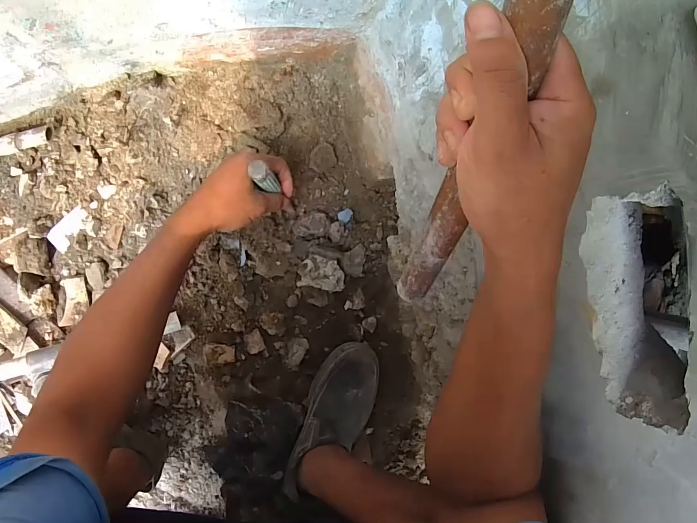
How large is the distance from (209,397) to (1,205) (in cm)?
46.7

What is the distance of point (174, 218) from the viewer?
34.5cm

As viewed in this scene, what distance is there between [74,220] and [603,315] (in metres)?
0.635

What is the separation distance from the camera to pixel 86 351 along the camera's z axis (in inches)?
10.24

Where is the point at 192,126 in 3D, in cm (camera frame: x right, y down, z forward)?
(-20.2, -19.0, 49.2)

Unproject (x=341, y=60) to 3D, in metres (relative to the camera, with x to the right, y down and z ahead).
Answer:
(0.003, -0.276, 0.499)

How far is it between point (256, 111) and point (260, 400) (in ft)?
1.340

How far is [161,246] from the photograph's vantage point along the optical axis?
327 millimetres

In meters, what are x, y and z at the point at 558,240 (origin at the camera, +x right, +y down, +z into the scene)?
(0.103, -0.013, 0.175)

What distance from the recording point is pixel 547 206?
0.154 metres

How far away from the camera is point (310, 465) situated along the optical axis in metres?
0.505

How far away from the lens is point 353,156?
1.822 ft

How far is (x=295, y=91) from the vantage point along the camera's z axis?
0.522 m

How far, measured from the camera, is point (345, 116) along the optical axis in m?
0.544

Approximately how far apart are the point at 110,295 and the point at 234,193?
0.499 ft

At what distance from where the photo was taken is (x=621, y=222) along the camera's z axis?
0.750ft
